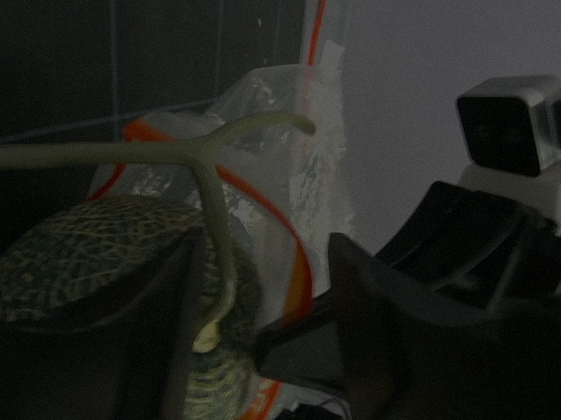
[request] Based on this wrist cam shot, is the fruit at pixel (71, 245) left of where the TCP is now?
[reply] Yes.
